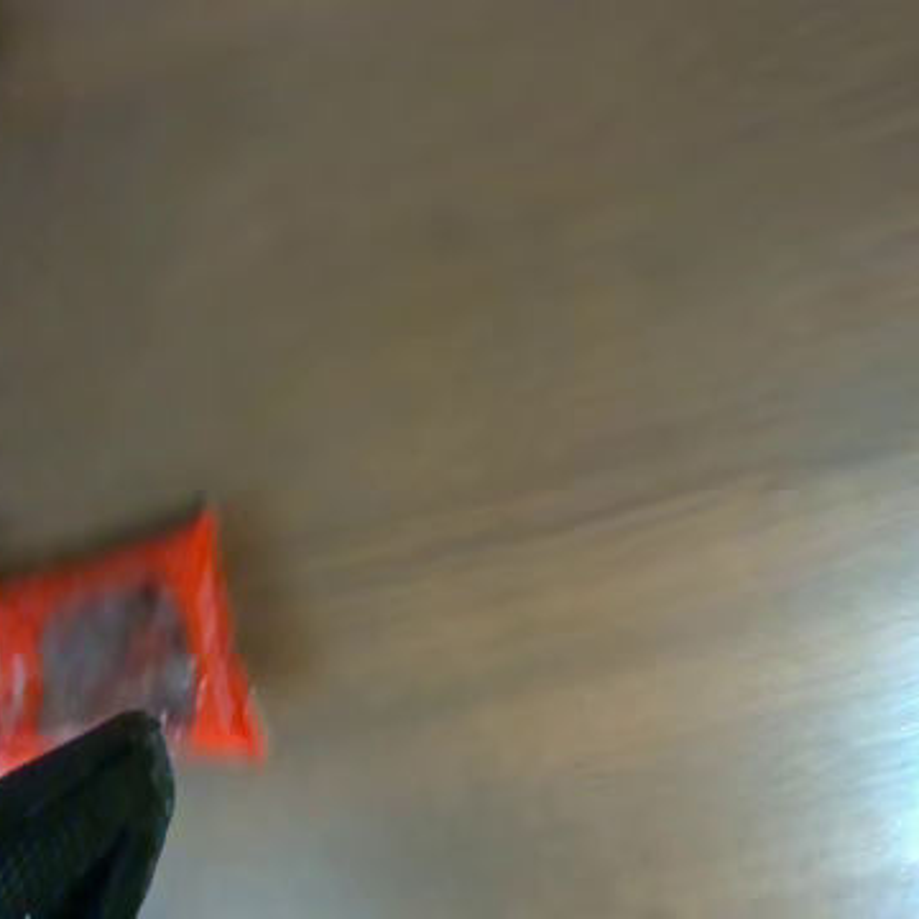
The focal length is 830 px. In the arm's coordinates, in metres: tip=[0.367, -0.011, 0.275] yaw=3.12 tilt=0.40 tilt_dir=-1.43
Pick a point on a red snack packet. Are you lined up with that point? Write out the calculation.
Red snack packet: at (54, 649)
Where the gripper would land: (611, 513)
Offset right in the picture ≈ -0.255 m
Offset up in the picture ≈ -0.066 m
Picture right, in the arm's axes = (cos(yaw), sin(yaw)) = (cos(3.12), sin(3.12)) = (-1.000, 0.022)
Picture up, in the arm's axes = (-sin(yaw), cos(yaw)) = (-0.022, -1.000)
Move = offset right * picture right + offset up * picture up = -0.255 * (-1.000, 0.022) + (-0.066) * (-0.022, -1.000) = (0.256, 0.060) m
Target = tip + move = (0.367, -0.011) + (0.256, 0.060) = (0.623, 0.049) m
Distance to move = sqrt(0.256^2 + 0.060^2) = 0.263 m
Lined up (within 0.02 m)? 0.263 >= 0.02, so no
